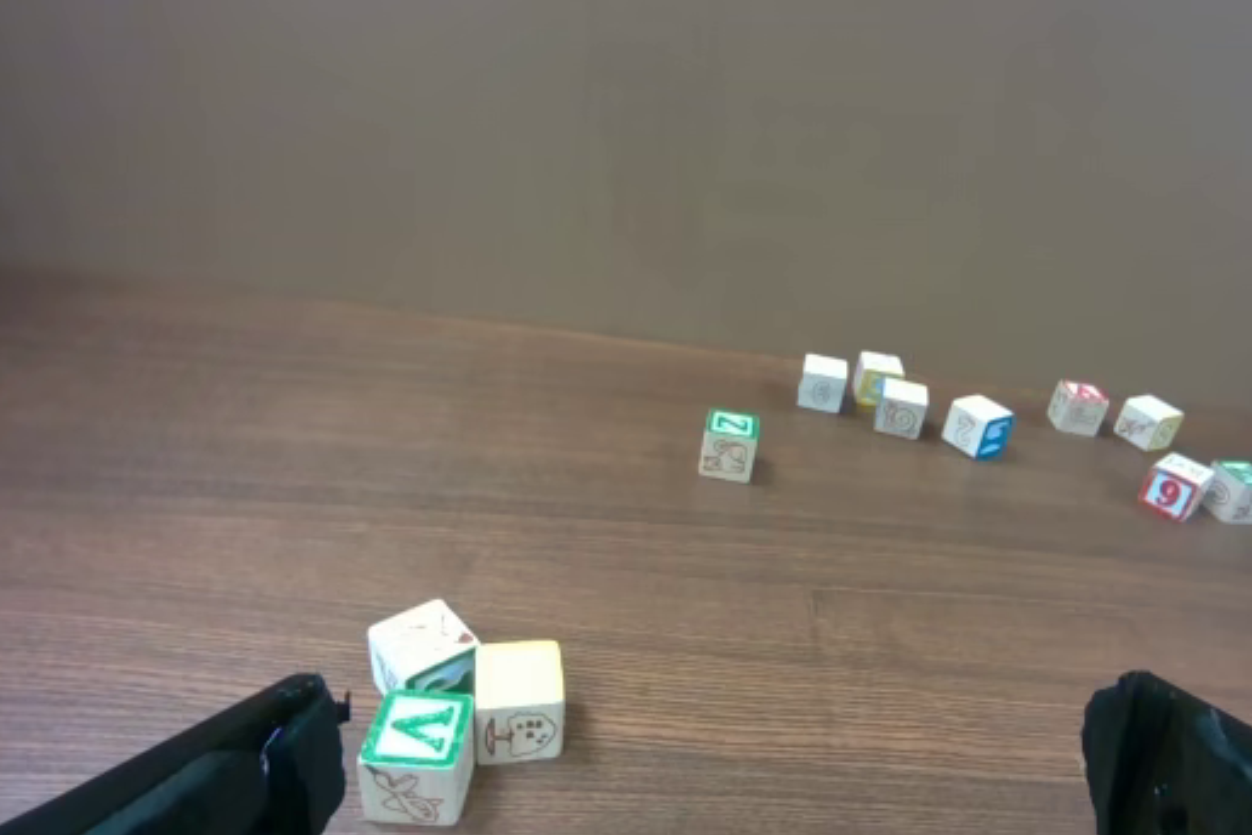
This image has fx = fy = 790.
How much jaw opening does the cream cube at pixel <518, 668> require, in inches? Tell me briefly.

roughly 1.1 inches

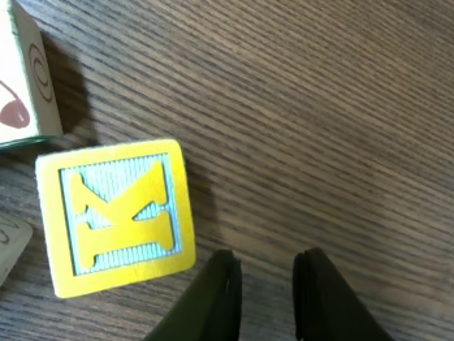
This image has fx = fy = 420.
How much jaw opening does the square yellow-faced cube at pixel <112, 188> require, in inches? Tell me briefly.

roughly 1.2 inches

